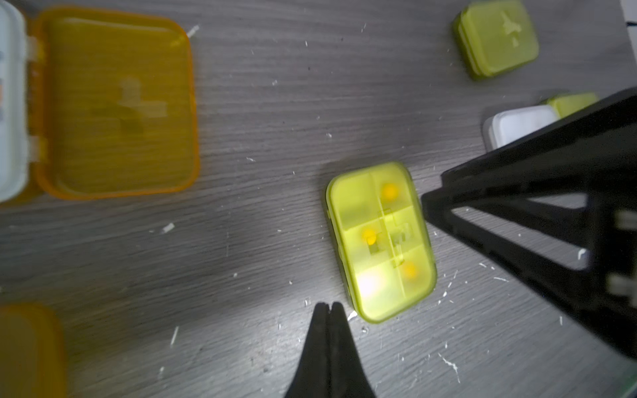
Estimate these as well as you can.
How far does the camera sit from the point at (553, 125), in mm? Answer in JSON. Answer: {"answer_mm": 87}
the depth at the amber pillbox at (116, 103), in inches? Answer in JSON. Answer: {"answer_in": 5.0}
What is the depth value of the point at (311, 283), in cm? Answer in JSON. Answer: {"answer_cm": 15.5}
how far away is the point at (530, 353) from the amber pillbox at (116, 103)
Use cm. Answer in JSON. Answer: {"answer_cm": 38.5}
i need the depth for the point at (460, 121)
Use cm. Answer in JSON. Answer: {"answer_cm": 22.5}
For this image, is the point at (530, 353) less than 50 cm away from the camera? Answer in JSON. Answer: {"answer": true}
